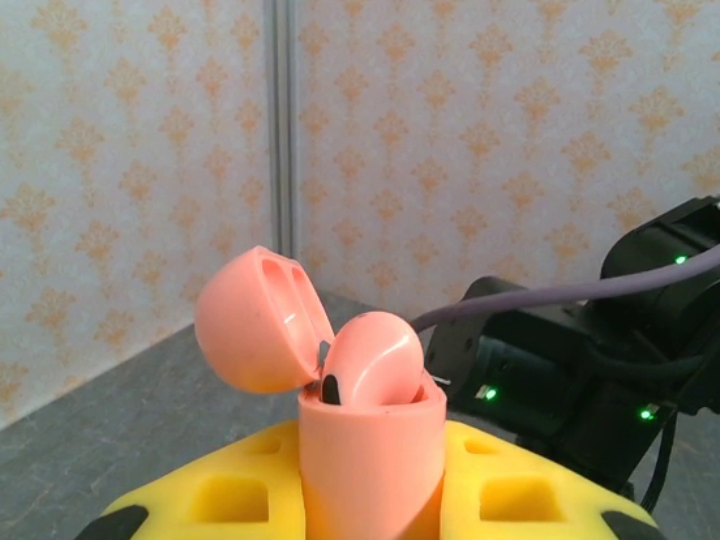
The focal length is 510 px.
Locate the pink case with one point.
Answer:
(372, 470)

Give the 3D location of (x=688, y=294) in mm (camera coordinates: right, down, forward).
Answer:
(143, 11, 221)

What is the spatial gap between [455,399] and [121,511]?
0.194 m

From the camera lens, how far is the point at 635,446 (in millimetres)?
254

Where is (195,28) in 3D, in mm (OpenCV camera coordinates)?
(-224, -329, 689)

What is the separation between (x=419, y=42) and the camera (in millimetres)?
719

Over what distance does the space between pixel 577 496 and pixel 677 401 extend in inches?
8.02

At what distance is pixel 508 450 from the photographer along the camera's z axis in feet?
0.248

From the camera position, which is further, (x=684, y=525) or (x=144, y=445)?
(x=144, y=445)

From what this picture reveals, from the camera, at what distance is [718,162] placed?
0.591 meters

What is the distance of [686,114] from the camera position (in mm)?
591

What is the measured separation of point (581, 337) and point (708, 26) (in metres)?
0.520

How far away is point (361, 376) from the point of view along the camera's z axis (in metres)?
0.071

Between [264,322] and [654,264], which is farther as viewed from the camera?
[654,264]

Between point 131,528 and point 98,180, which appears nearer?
point 131,528

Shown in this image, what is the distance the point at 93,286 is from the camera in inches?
25.70

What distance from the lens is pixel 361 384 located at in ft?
0.231
